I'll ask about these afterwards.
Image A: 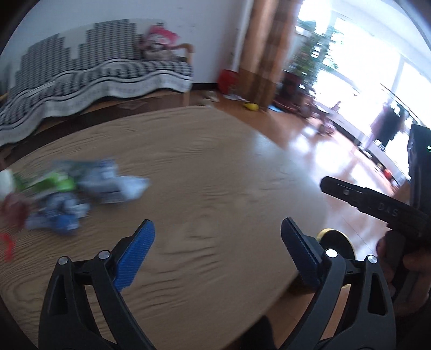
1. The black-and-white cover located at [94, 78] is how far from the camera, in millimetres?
From the lens, the black-and-white cover located at [94, 78] is about 657 millimeters away.
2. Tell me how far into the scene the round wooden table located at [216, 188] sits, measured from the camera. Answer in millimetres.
The distance between the camera and the round wooden table located at [216, 188] comes out to 288 millimeters.
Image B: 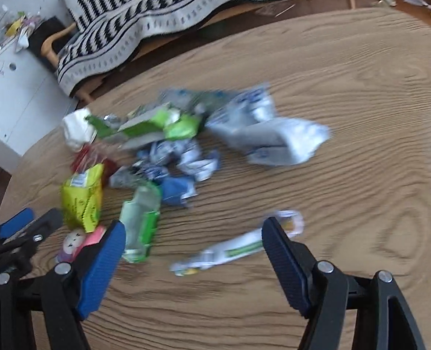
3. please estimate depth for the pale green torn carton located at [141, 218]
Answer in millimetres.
The camera sees the pale green torn carton located at [141, 218] at a depth of 208 millimeters.
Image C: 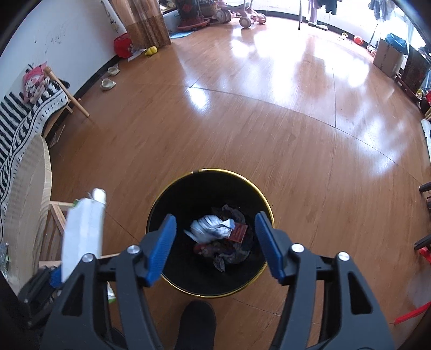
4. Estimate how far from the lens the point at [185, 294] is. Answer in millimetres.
Relative to the camera, the point at [185, 294] sits at a depth of 453 millimeters.
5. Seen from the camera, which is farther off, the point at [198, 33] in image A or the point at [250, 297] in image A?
Comparing the point at [198, 33] in image A with the point at [250, 297] in image A, the object at greater depth is the point at [198, 33] in image A.
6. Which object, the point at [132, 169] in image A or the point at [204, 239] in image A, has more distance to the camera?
Seen from the camera, of the point at [132, 169] in image A and the point at [204, 239] in image A the further one is the point at [132, 169] in image A.
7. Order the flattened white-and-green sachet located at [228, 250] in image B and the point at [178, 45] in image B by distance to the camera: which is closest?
Of the flattened white-and-green sachet located at [228, 250] in image B and the point at [178, 45] in image B, the camera is closer to the flattened white-and-green sachet located at [228, 250] in image B.
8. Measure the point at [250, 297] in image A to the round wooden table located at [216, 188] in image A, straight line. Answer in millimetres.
The straight-line distance between the point at [250, 297] in image A and the round wooden table located at [216, 188] in image A is 186 millimeters.
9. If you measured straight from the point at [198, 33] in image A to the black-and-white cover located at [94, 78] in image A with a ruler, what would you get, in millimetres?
The estimated distance from the black-and-white cover located at [94, 78] in image A to the point at [198, 33] in image A is 1455 millimeters.
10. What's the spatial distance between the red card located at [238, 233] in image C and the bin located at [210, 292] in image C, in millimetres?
The red card located at [238, 233] in image C and the bin located at [210, 292] in image C sit about 226 millimeters from each other.
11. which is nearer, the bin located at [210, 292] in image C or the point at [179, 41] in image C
Looking at the bin located at [210, 292] in image C and the point at [179, 41] in image C, the camera sits closer to the bin located at [210, 292] in image C.
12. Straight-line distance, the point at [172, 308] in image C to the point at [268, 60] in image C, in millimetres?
The direct distance between the point at [172, 308] in image C and the point at [268, 60] in image C works out to 1458 millimeters.
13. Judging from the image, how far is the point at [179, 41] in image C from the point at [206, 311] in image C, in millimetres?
The 3D distance between the point at [179, 41] in image C and the point at [206, 311] in image C comes to 2137 millimeters.
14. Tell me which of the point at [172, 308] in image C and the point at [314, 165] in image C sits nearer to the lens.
The point at [172, 308] in image C and the point at [314, 165] in image C differ in depth, and the closer of them is the point at [172, 308] in image C.
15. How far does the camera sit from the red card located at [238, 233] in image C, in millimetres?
The photo places the red card located at [238, 233] in image C at a depth of 458 millimeters.
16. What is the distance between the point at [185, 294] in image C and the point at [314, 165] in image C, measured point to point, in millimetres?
Measured in 3D, the distance from the point at [185, 294] in image C to the point at [314, 165] in image C is 668 millimeters.
